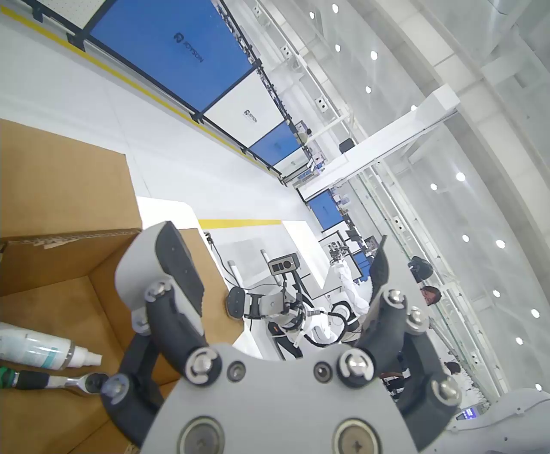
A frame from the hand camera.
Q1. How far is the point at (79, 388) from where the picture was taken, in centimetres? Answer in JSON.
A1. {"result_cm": 23.7}

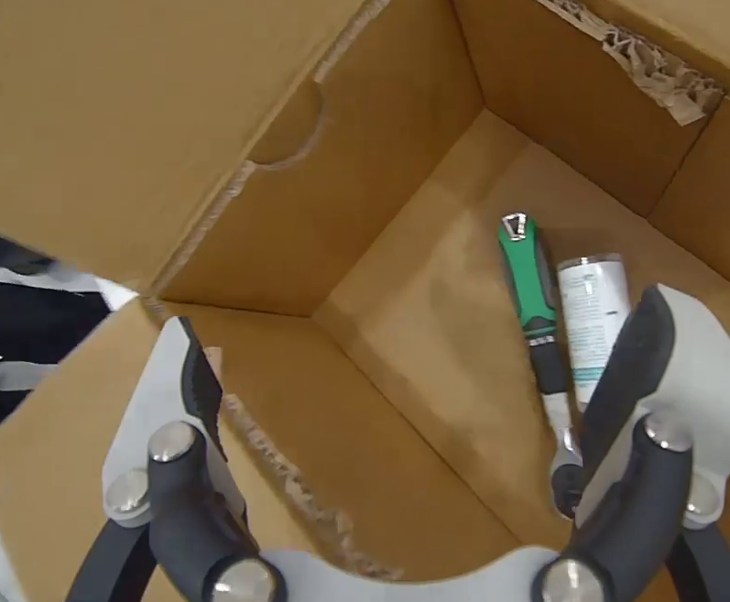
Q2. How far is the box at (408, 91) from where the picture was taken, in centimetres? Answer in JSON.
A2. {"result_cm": 25.5}

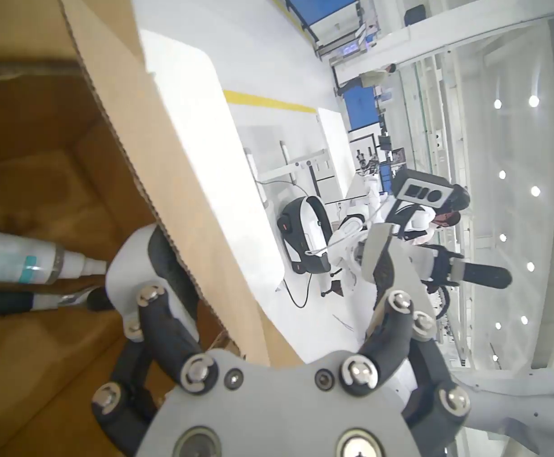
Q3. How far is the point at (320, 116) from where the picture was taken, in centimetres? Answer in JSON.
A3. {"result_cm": 132.6}

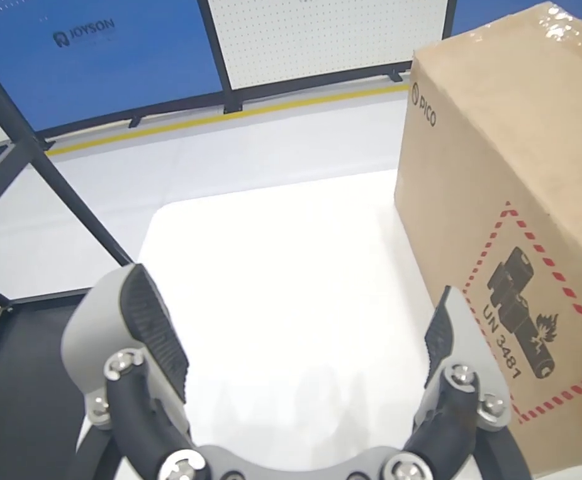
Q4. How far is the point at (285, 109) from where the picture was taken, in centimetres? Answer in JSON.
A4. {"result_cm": 217.4}

